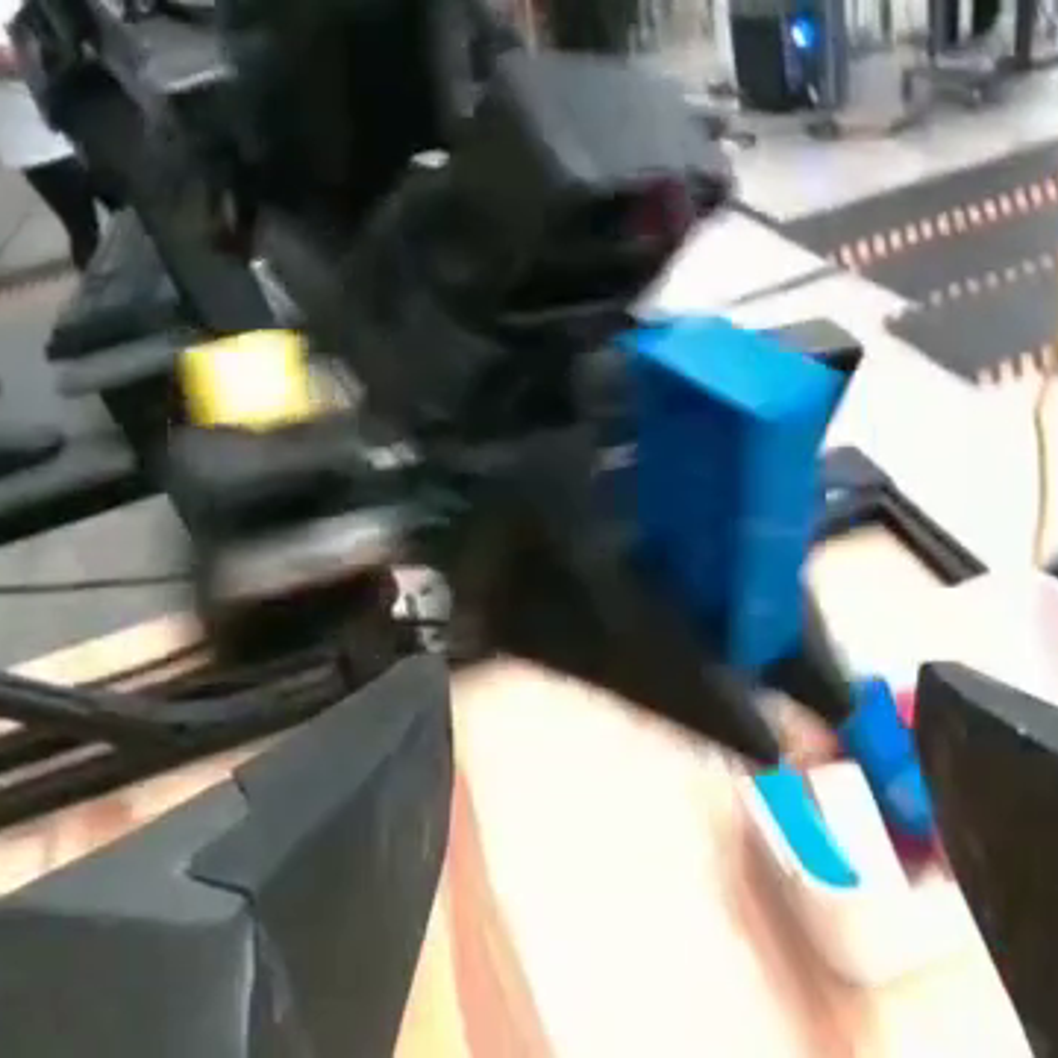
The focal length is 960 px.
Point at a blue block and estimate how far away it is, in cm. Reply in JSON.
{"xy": [730, 398], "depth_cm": 17.6}
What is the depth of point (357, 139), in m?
0.230
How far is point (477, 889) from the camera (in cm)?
50.5
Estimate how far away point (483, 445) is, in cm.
21.8
